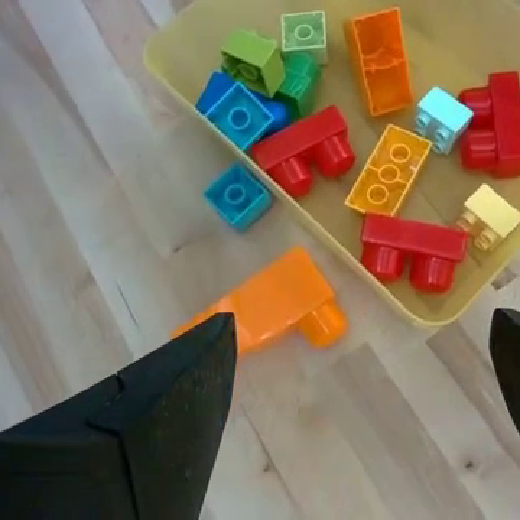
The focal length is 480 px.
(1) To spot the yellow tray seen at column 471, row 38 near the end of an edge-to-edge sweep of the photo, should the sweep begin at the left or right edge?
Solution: left
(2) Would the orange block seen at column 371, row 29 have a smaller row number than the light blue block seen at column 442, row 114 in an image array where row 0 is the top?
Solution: yes
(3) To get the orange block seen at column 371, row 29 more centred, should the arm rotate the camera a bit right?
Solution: yes
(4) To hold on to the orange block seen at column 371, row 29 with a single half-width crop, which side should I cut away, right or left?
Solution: left
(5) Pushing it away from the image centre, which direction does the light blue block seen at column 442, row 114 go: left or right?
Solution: right
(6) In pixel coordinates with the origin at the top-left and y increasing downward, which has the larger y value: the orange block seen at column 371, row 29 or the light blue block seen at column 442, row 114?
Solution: the light blue block
